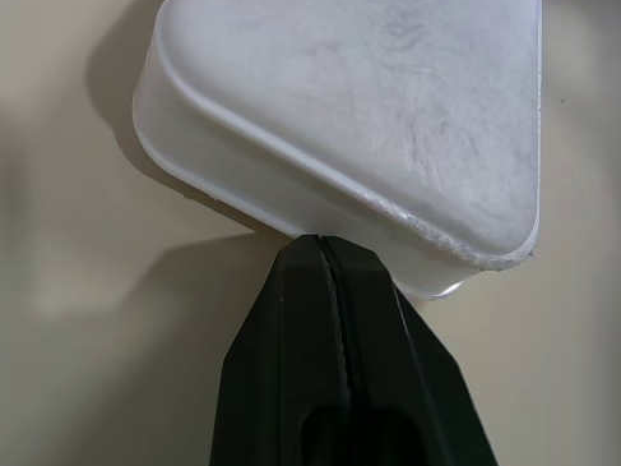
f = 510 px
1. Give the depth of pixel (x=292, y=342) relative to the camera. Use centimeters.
6 cm
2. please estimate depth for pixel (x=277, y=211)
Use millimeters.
96 mm
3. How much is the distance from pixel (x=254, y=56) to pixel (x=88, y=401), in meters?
0.07 m
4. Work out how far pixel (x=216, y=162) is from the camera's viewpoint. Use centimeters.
9 cm
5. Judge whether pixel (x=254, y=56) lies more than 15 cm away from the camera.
nope
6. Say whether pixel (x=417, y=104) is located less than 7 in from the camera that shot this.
yep
